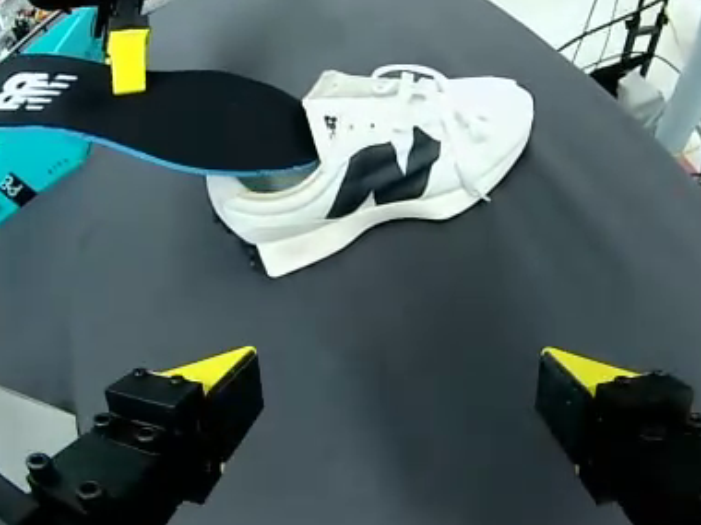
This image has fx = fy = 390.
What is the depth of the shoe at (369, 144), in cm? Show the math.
Real size ≈ 12.2 cm
Opposite edges: (345, 73), (395, 218)
Size in pixels = √((395 - 345)² + (218 - 73)²) = 153 px
Depth = focal length × real size / size in pixels = 390 × 12.2 / 153 = 31.1 cm
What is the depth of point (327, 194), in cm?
27.1
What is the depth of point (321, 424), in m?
0.24
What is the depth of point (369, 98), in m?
0.29
